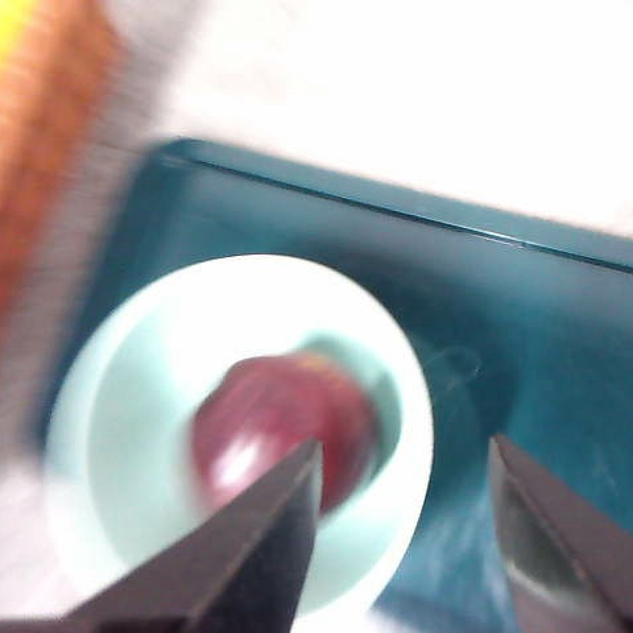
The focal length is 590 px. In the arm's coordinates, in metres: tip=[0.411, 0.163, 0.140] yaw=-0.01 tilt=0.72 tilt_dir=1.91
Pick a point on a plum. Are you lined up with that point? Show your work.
Plum: pixel (278, 429)
Spot straight below the gripper: (481, 476)
Offset right in the picture ≈ -0.051 m
Offset up in the picture ≈ 0.011 m
Picture right, in the arm's axes = (cos(yaw), sin(yaw)) = (cos(-0.01), sin(-0.01)) = (1.000, -0.010)
Picture up, in the arm's axes = (-sin(yaw), cos(yaw)) = (0.010, 1.000)
Move = offset right * picture right + offset up * picture up = -0.051 * (1.000, -0.010) + 0.011 * (0.010, 1.000) = (-0.051, 0.012) m
Goal = tip + move = (0.411, 0.163) + (-0.051, 0.012) = (0.360, 0.175) m
Distance to move = sqrt((-0.051)^2 + 0.012^2) = 0.052 m
Lined up (within 0.02 m)? 0.052 >= 0.02, so no
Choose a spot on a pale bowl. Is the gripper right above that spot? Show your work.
Pale bowl: pixel (129, 396)
Spot straight below the gripper: (481, 476)
Offset right in the picture ≈ -0.115 m
Offset up in the picture ≈ 0.026 m
Picture right, in the arm's axes = (cos(yaw), sin(yaw)) = (cos(-0.01), sin(-0.01)) = (1.000, -0.010)
Picture up, in the arm's axes = (-sin(yaw), cos(yaw)) = (0.010, 1.000)
Move = offset right * picture right + offset up * picture up = -0.115 * (1.000, -0.010) + 0.026 * (0.010, 1.000) = (-0.115, 0.027) m
Goal = tip + move = (0.411, 0.163) + (-0.115, 0.027) = (0.296, 0.190) m
Distance to move = sqrt((-0.115)^2 + 0.027^2) = 0.118 m
Lined up (within 0.02 m)? 0.118 >= 0.02, so no
